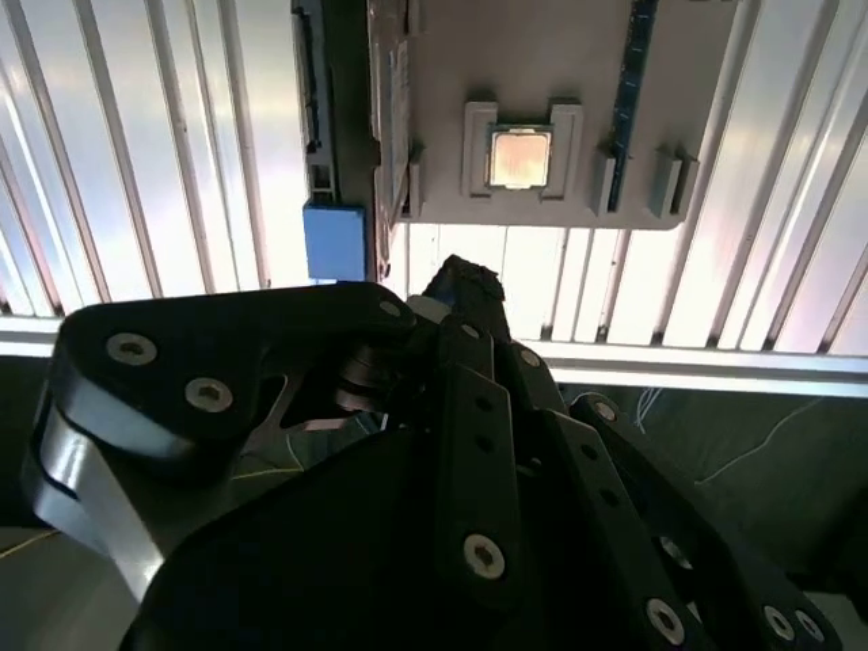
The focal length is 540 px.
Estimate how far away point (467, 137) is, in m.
0.30
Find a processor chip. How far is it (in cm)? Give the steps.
Location: (520, 149)
Edge pixels: (518, 189), (521, 128)
Size in the image = √((521 - 518)² + (189 - 128)²) = 61 px
Real size ≈ 3.4 cm
Distance from the camera = focal length · real size / size in the image = 540 · 3.4 / 61 = 30.1 cm
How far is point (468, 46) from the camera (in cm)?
28.4
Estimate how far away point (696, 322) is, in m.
0.38
